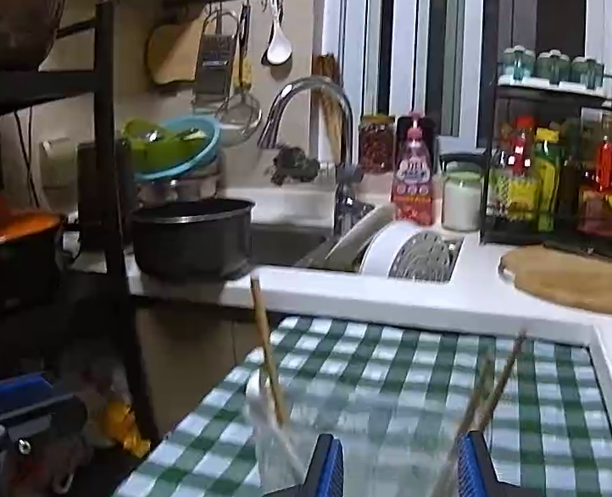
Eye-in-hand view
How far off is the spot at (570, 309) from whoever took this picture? 71.8cm.
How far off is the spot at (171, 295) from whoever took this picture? 91.1cm.
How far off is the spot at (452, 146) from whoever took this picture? 133.5cm.
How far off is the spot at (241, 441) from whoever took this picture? 52.8cm.
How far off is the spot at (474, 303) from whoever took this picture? 76.3cm.
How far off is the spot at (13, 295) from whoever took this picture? 76.8cm.
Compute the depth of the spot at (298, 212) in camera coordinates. 139.0cm.
